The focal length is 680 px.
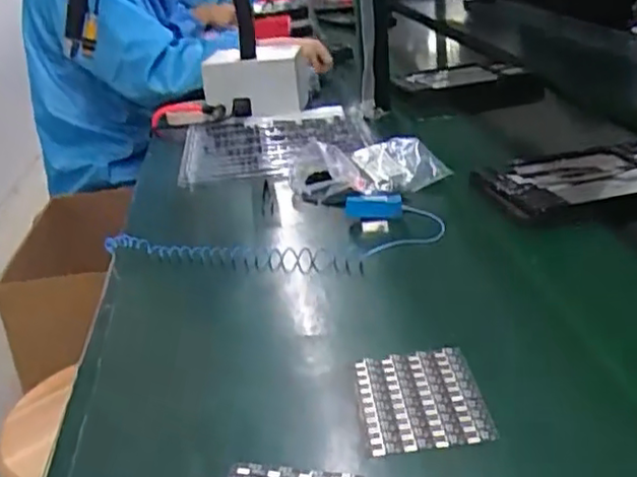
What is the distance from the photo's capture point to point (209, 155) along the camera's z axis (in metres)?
0.938

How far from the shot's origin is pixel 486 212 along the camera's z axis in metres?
0.728

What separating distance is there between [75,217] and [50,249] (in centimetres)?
10.1

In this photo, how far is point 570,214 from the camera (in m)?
0.692

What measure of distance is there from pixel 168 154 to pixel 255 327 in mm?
604

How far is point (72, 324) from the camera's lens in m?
1.014

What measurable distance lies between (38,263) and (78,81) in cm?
44.1

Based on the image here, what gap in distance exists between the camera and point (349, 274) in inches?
24.87

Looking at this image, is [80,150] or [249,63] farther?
[80,150]

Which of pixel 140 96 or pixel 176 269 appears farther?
pixel 140 96

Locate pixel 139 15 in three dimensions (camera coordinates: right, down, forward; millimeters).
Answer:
(-325, -406, 1232)

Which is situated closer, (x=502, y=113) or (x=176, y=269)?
(x=176, y=269)

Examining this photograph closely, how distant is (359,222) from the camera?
0.712m

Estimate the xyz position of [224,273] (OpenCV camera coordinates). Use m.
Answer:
(-0.093, 0.034, 0.664)

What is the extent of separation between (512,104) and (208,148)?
555 millimetres

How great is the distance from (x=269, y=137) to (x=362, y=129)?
0.138 m

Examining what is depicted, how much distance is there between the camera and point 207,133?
1003 millimetres

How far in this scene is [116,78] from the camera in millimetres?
1265

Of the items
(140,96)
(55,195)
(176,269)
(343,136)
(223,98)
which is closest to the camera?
(176,269)

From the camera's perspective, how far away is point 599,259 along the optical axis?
67.2 cm

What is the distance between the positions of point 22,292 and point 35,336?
69mm

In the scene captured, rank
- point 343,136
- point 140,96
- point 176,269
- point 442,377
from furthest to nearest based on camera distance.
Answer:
point 140,96, point 343,136, point 176,269, point 442,377

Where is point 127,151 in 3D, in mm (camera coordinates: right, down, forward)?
(-378, -172, 1340)
